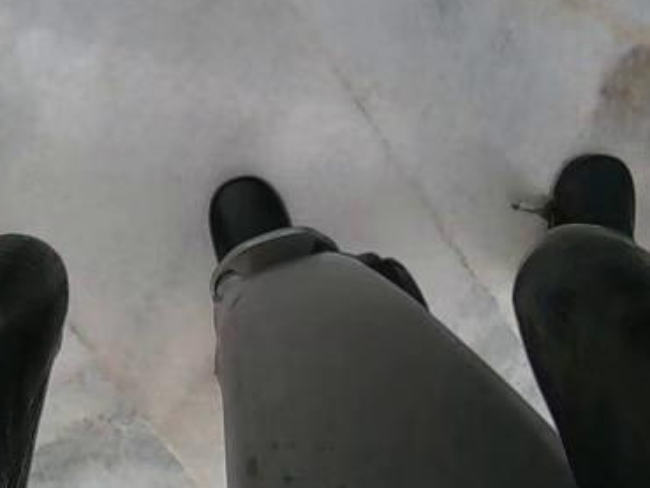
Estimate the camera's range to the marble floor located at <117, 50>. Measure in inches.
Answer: It's 21.9 in away.
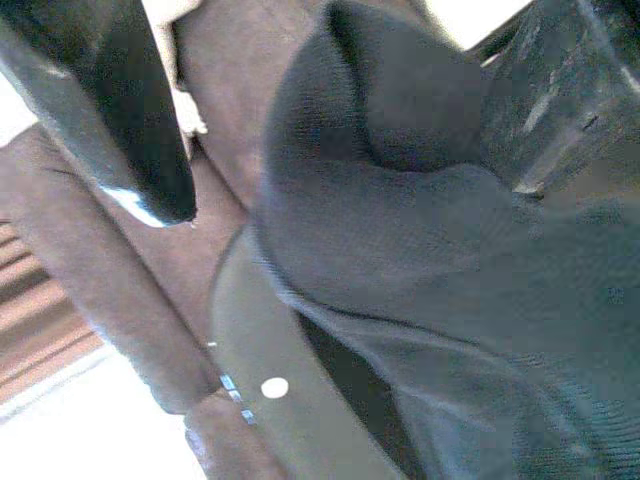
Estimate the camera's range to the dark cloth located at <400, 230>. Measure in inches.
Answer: It's 3.6 in away.
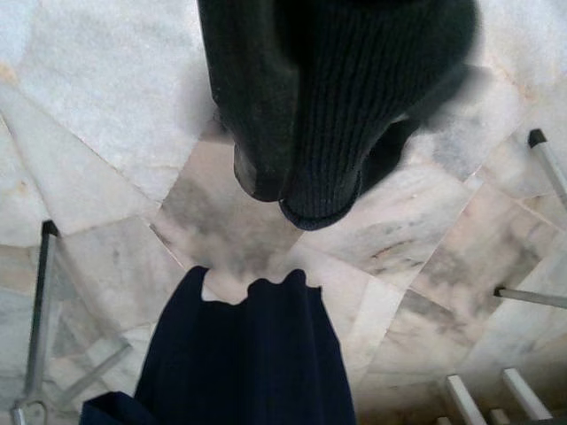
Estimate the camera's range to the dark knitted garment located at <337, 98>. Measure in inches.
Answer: It's 2.7 in away.
